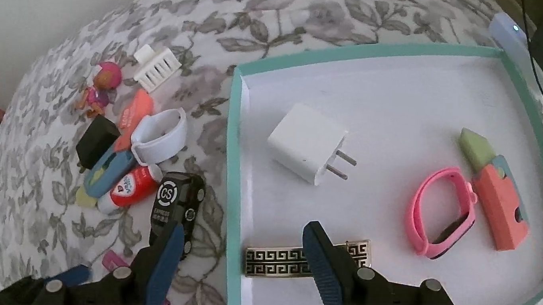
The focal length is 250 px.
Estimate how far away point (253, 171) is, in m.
0.188
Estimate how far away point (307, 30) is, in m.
0.226
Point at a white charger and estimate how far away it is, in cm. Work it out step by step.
Location: (305, 143)
Endpoints: (297, 174), (333, 120)
Size in the image = sqrt((333 - 297)**2 + (174 - 120)**2) = 65 px
Physical size ~ 4.4 cm
Distance from the camera = focal length * physical size / size in the image = 250 * 4.4 / 65 = 16.9 cm
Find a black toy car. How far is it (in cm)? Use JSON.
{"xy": [181, 191], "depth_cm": 17.7}
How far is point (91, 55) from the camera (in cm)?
37.8
